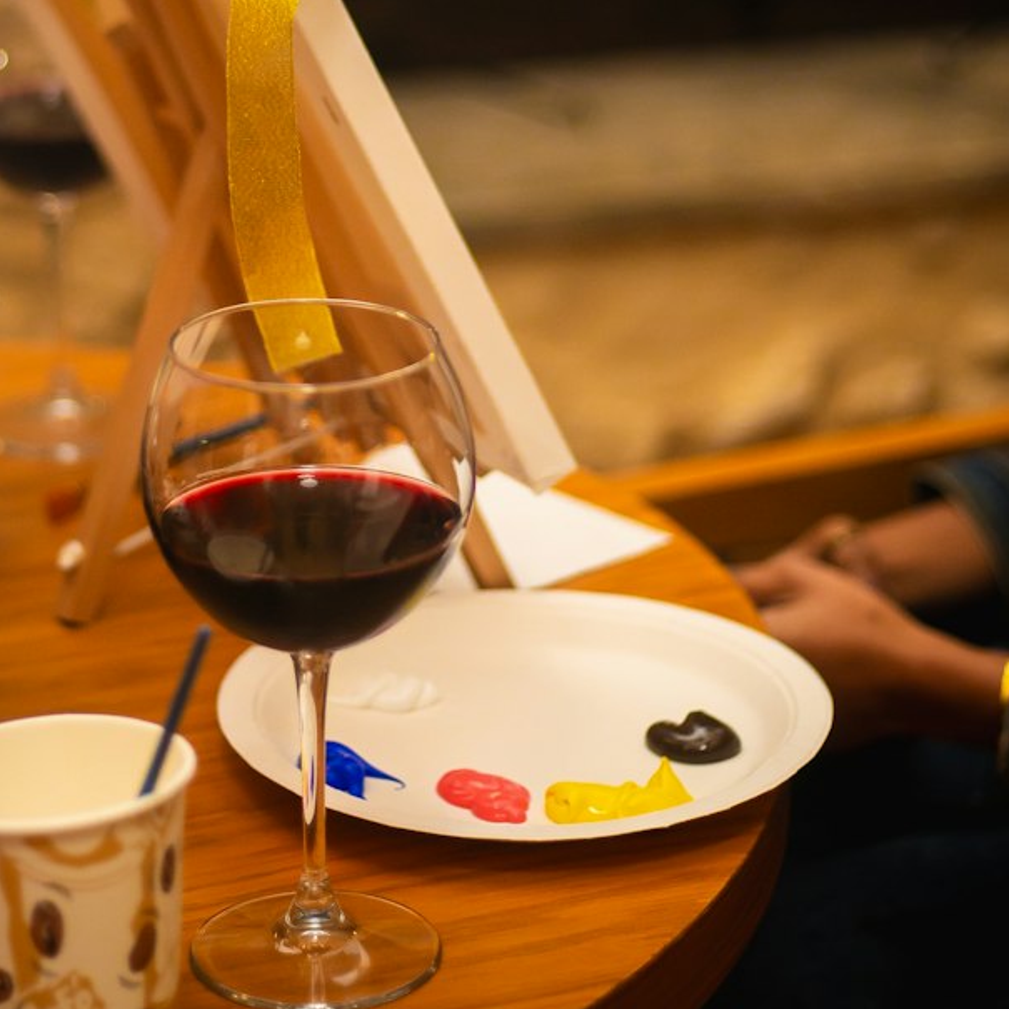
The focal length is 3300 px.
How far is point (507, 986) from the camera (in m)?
0.912
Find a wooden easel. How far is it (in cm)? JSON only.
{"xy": [197, 207], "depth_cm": 115.3}
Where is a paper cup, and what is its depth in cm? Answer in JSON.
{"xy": [59, 916], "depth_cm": 82.9}
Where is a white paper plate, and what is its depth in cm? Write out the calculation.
Pixel: (534, 707)
Edges: (217, 719), (826, 699)
Span in the image = sqrt((826 - 217)^2 + (719 - 699)^2) = 609 px
Real span ≈ 19.7 cm
Depth = focal length * real span / span in the image = 3300 * 19.7 / 609 = 106.7 cm
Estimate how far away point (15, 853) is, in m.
0.823
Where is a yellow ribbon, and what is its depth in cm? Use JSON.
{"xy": [267, 14], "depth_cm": 99.1}
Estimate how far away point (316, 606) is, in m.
0.886
